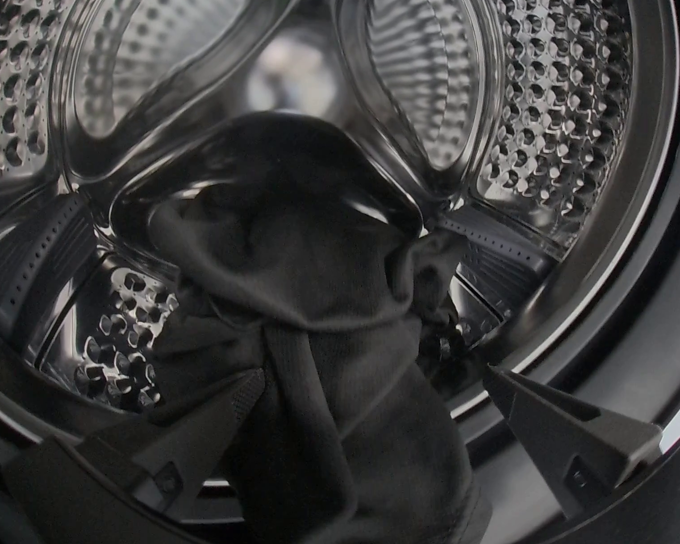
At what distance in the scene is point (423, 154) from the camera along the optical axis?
241 mm

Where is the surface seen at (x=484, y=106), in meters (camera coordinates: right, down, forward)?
(0.180, -0.211, 0.216)

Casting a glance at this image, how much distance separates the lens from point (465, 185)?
27.7cm

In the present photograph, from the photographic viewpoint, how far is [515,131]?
192 mm

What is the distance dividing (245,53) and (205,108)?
5.5 centimetres

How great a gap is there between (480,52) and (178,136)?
1.121ft

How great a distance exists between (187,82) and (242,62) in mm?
48

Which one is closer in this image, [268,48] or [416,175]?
[268,48]

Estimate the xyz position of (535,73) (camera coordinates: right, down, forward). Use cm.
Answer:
(20.1, -20.8, 13.9)

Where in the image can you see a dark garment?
[314,270]

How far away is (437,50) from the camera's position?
17.3 centimetres

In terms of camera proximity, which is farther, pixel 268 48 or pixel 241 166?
pixel 241 166

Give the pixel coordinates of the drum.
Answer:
[565, 44]

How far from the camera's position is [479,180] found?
261mm

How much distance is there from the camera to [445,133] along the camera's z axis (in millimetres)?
239

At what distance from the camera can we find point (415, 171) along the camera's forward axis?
24.3 cm

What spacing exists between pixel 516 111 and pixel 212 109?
314 mm

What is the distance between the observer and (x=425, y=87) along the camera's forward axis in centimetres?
19.8

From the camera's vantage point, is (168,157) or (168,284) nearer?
(168,157)
